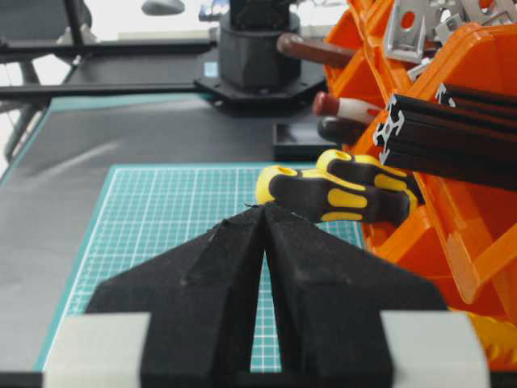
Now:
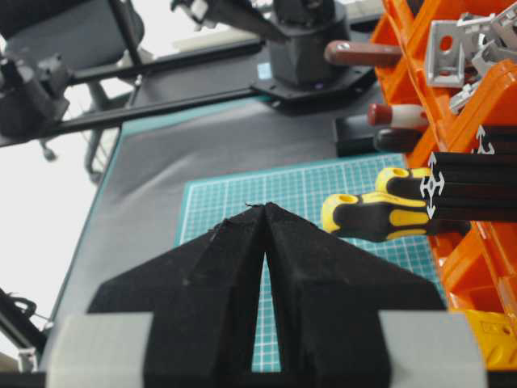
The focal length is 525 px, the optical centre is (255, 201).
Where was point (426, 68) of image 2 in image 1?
[384, 42]
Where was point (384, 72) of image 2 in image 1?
[334, 72]
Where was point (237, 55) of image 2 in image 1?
[185, 53]
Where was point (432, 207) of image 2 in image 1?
[386, 151]
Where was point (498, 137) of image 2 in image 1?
[459, 95]
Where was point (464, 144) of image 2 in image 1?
hidden
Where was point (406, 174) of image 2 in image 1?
[349, 158]
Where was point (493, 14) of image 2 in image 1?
out of view
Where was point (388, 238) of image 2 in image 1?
[323, 219]
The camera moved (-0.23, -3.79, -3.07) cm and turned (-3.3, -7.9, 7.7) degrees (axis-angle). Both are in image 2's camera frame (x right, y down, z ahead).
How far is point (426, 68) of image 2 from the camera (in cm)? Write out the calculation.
Same point in image 1: (384, 42)
Lens distortion: small
Corrected for the turn = (384, 42) rotated by (3.3, 7.9, -7.7) degrees = (441, -21)
Shift in y = -21 - 68 = -89 px
Pixels from centre = -21 - 201 = -222 px
Depth = (focal length · move down - pixels from centre · move ahead) / shift = (525 · (-3.79) - (-222) · (-3.07)) / (-89) = (-1989.75 - 681.54) / (-89) = -2671.29 / (-89) = 30.0 cm
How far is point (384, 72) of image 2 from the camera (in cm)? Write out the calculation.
Same point in image 1: (334, 72)
Lens distortion: small
Corrected for the turn = (334, 72) rotated by (3.3, 7.9, -7.7) degrees = (391, 20)
Shift in y = 20 - 72 = -52 px
Pixels from centre = 20 - 201 = -181 px
Depth = (focal length · move down - pixels from centre · move ahead) / shift = (525 · (-3.79) - (-181) · (-3.07)) / (-52) = (-1989.75 - 555.67) / (-52) = -2545.42 / (-52) = 49.0 cm
